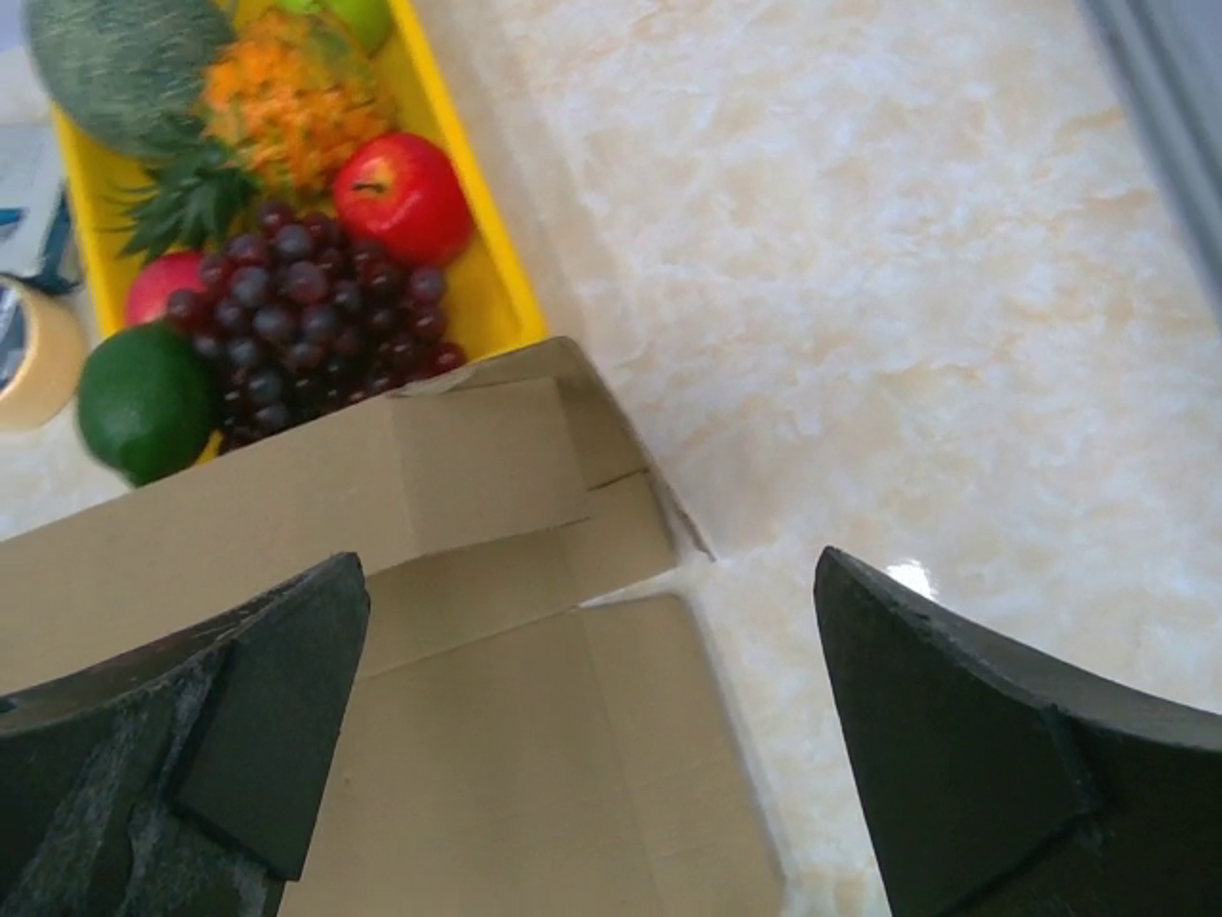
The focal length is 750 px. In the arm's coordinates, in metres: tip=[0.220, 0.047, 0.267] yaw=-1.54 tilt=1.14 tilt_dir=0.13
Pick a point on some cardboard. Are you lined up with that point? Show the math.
Cardboard: at (537, 755)
Where the gripper would land, going straight down: (705, 625)
Gap right in the image: about -0.090 m
Gap up in the image: about -0.067 m
Image right, in the arm's axes = (cos(yaw), sin(yaw)) = (cos(-1.54), sin(-1.54)) = (0.031, -1.000)
Image up, in the arm's axes = (-sin(yaw), cos(yaw)) = (1.000, 0.031)
Move = gap right * image right + gap up * image up = -0.090 * (0.031, -1.000) + (-0.067) * (1.000, 0.031) = (-0.070, 0.088) m
Goal = tip + move = (0.220, 0.047) + (-0.070, 0.088) = (0.150, 0.135) m
Distance to move = sqrt((-0.070)^2 + 0.088^2) = 0.112 m
Lined up (within 0.02 m)? 0.112 >= 0.02, so no
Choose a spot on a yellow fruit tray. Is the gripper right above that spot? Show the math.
Yellow fruit tray: at (489, 304)
Where the gripper would land, going straight down: (705, 625)
Gap right in the image: about -0.124 m
Gap up in the image: about 0.191 m
Image right, in the arm's axes = (cos(yaw), sin(yaw)) = (cos(-1.54), sin(-1.54)) = (0.031, -1.000)
Image up, in the arm's axes = (-sin(yaw), cos(yaw)) = (1.000, 0.031)
Move = gap right * image right + gap up * image up = -0.124 * (0.031, -1.000) + 0.191 * (1.000, 0.031) = (0.187, 0.130) m
Goal = tip + move = (0.220, 0.047) + (0.187, 0.130) = (0.407, 0.177) m
Distance to move = sqrt(0.187^2 + 0.130^2) = 0.228 m
Lined up (within 0.02 m)? 0.228 >= 0.02, so no
